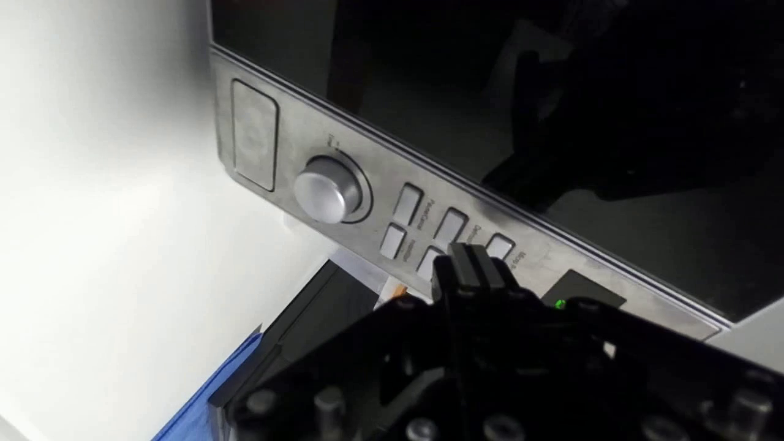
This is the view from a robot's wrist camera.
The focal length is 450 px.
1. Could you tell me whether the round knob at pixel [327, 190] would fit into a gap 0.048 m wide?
Yes.
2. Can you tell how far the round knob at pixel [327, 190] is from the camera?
202 mm.
